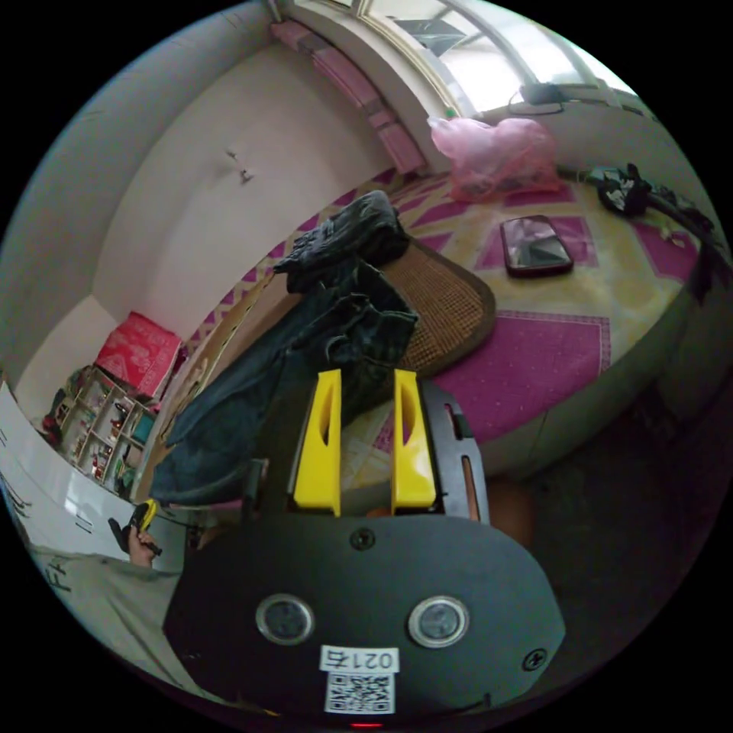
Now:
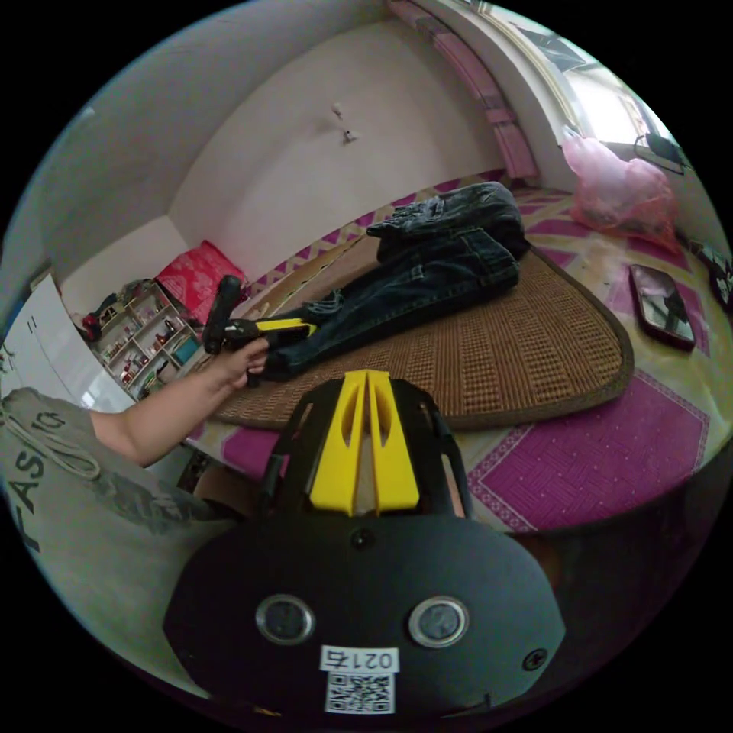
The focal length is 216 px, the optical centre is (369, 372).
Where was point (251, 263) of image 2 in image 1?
[180, 323]
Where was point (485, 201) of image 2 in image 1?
[364, 215]
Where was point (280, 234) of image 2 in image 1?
[201, 287]
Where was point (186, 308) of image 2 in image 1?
[131, 385]
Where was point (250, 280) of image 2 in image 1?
[183, 340]
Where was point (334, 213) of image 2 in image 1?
[246, 253]
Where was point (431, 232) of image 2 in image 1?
[324, 257]
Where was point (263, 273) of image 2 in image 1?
[195, 329]
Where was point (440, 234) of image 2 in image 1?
[333, 255]
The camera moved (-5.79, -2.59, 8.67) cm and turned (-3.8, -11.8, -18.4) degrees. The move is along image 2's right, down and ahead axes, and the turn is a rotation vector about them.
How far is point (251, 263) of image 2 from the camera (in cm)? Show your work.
Same point in image 1: (180, 323)
Lens distortion: too large to triangulate
Depth by eye ≈ 271.2 cm
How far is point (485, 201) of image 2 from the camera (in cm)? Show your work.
Same point in image 1: (364, 215)
Lens distortion: too large to triangulate
Depth by eye ≈ 41.0 cm
